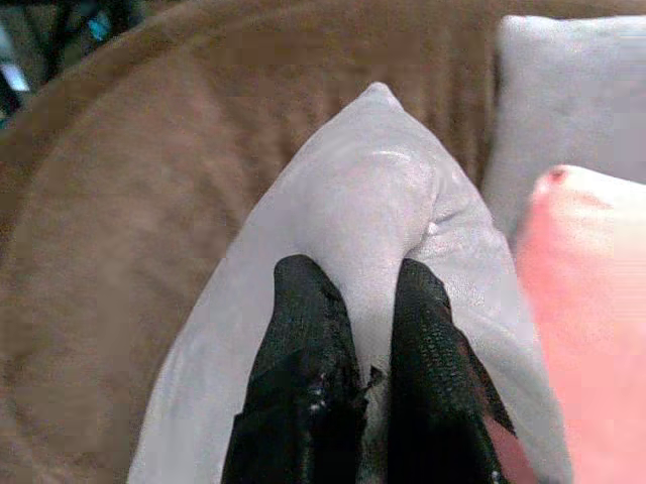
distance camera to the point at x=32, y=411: 29.1 cm
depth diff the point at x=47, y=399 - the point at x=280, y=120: -7.7 cm
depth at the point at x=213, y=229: 38.6 cm
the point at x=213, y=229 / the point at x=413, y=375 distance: 34.8 cm
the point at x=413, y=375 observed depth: 6.0 cm
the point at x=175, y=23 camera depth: 36.2 cm
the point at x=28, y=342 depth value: 28.6 cm
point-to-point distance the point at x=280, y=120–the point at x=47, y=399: 28.9 cm
